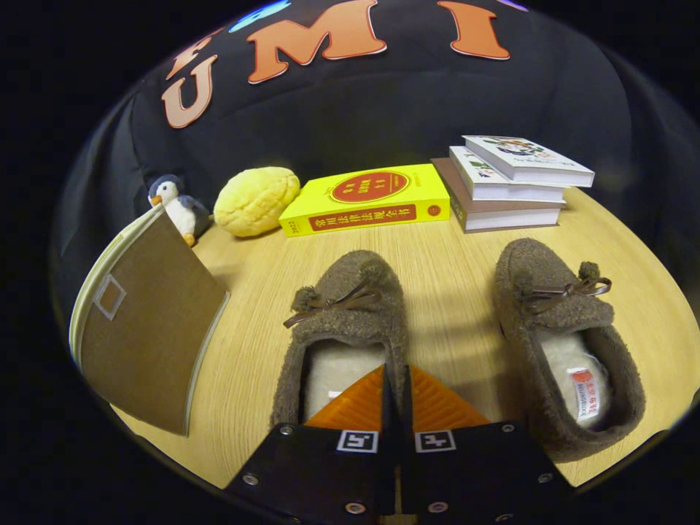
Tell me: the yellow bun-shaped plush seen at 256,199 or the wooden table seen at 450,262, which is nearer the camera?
the wooden table
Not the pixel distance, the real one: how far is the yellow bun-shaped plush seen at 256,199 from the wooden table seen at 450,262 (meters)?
around 0.321m
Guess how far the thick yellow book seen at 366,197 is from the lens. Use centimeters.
around 36.4cm
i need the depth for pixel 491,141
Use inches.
around 14.1in
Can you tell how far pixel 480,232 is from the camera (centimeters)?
around 29.2cm
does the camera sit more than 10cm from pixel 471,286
yes
